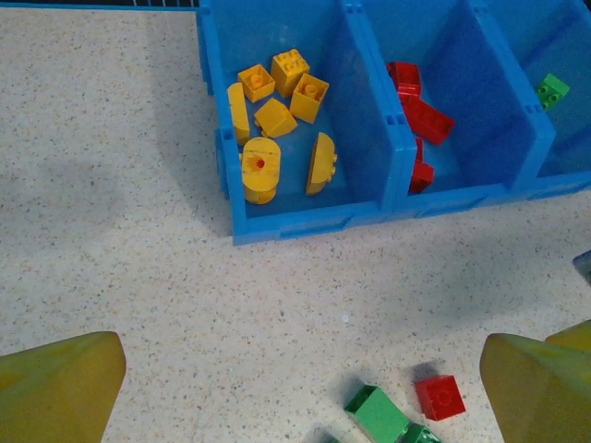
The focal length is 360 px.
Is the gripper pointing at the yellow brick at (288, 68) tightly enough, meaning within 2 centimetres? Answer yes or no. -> no
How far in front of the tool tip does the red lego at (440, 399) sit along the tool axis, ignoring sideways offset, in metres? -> 0.150 metres
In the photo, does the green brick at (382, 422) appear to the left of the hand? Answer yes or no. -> no
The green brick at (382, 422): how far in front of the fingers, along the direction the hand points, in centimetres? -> 12.4 centimetres
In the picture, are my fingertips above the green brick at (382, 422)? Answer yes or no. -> yes
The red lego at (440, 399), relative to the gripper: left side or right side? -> right
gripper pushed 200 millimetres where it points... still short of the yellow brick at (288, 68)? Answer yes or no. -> yes
